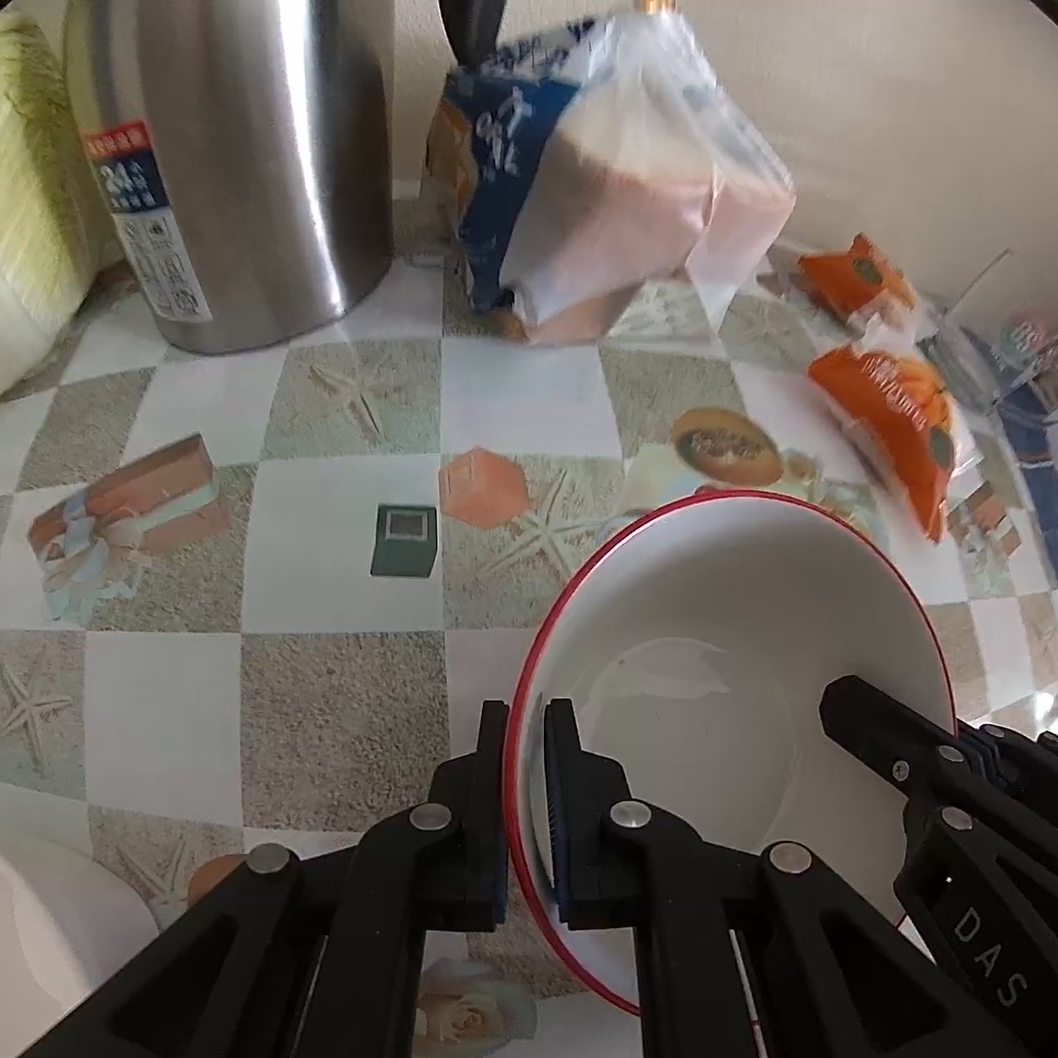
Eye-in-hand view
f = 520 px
Am I right that the small dark box is wider than 3.5 cm?

No

